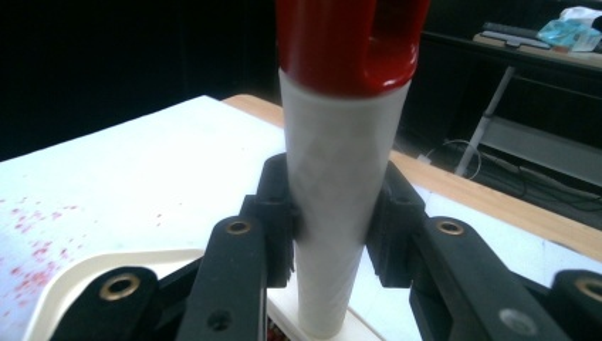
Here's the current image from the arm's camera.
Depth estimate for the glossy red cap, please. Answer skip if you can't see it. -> 48 mm
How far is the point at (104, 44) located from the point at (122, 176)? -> 798 mm
